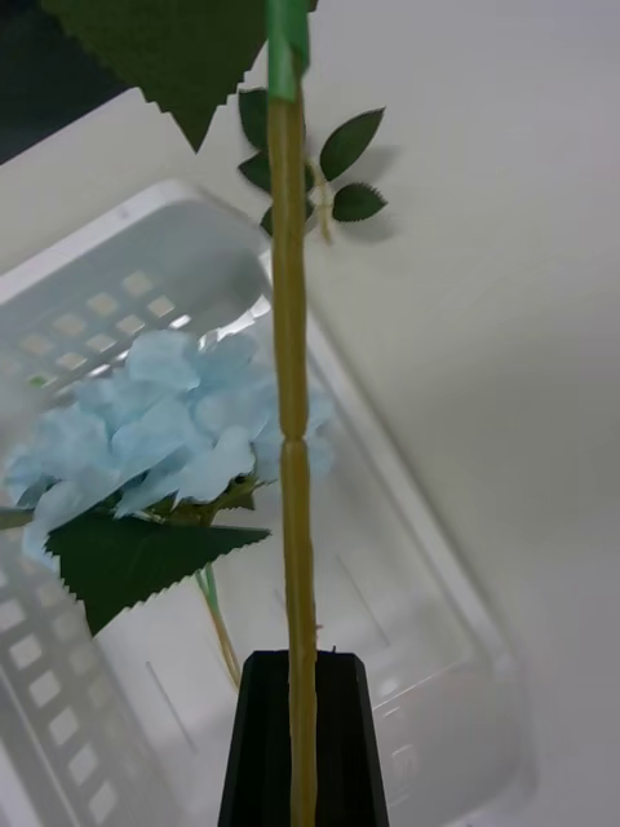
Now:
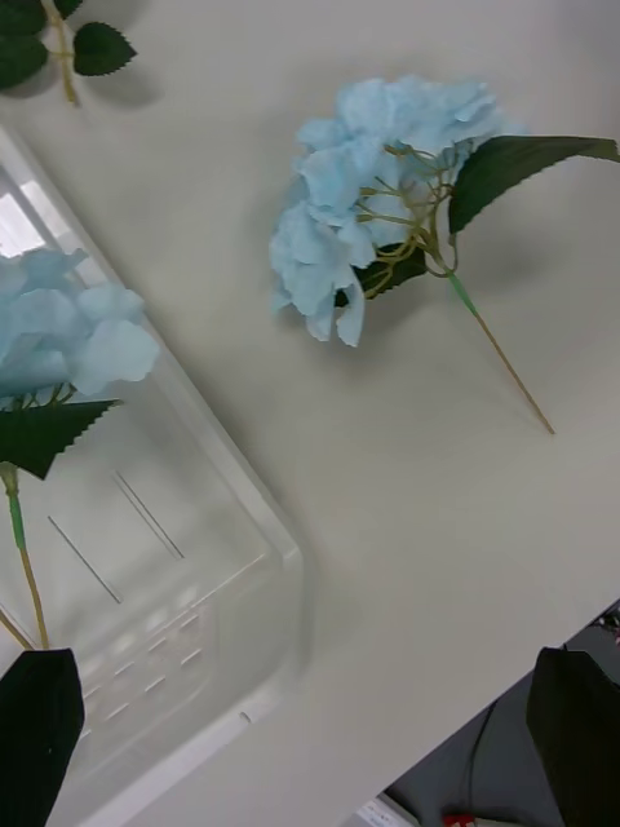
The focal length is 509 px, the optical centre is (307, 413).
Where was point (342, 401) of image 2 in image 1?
[554, 506]
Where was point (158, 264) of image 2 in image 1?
[385, 371]
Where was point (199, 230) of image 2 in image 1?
[424, 342]
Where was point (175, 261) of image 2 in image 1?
[400, 369]
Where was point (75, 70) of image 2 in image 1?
[333, 217]
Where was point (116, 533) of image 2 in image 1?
[331, 612]
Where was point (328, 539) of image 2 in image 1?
[533, 648]
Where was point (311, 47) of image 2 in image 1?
[533, 183]
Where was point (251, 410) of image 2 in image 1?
[461, 508]
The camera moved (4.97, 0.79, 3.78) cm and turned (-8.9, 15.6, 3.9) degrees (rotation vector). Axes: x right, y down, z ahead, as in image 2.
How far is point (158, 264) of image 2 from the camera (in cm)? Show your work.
Same point in image 1: (385, 371)
Lens distortion: small
With the camera's turn undone = (385, 371) rotated by (8.9, -15.6, -3.9) degrees = (240, 289)
Disparity in x = 240 − 158 = 82 px
Pixels from centre = 240 − 307 = -67 px
Depth = (focal length × move right − pixels from centre × move ahead) ÷ disparity = (509 × 4.97 − (-67) × 3.78) ÷ 82 = (2529.73 − (-253.26)) ÷ 82 = 2782.99 ÷ 82 = 33.9 cm
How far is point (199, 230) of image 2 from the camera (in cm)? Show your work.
Same point in image 1: (424, 342)
Lens distortion: small
With the camera's turn undone = (424, 342) rotated by (8.9, -15.6, -3.9) degrees = (277, 258)
Disparity in x = 277 − 199 = 78 px
Pixels from centre = 277 − 307 = -30 px
Depth = (focal length × move right − pixels from centre × move ahead) ÷ disparity = (509 × 4.97 − (-30) × 3.78) ÷ 78 = (2529.73 − (-113.4)) ÷ 78 = 2643.13 ÷ 78 = 33.9 cm
